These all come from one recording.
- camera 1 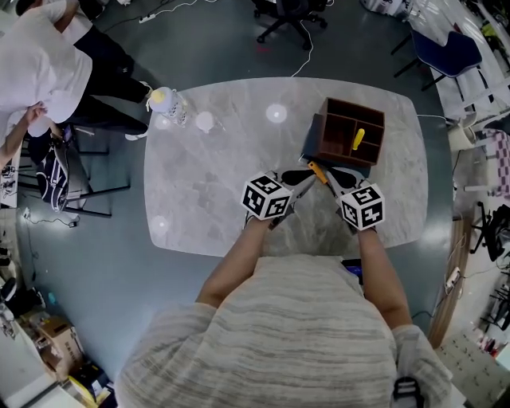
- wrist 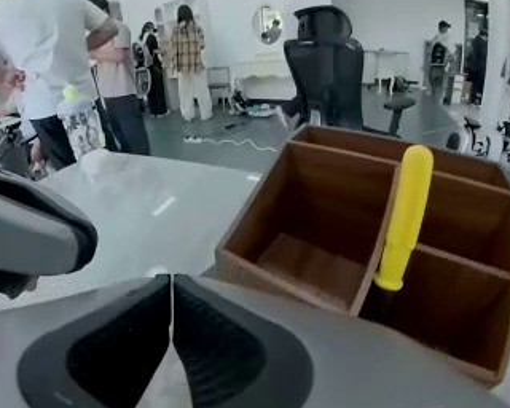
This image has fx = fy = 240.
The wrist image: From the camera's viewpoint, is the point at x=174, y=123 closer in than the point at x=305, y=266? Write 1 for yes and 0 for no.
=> 0
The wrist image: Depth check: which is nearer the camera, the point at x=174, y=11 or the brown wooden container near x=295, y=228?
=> The brown wooden container near x=295, y=228
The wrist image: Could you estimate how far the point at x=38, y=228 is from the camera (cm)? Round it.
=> 8 centimetres
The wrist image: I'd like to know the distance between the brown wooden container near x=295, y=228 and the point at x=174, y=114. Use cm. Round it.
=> 391 centimetres
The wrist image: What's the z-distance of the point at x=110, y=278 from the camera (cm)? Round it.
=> 30 centimetres
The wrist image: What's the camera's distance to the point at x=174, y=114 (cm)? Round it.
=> 362 centimetres
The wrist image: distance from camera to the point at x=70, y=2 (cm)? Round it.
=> 61 centimetres
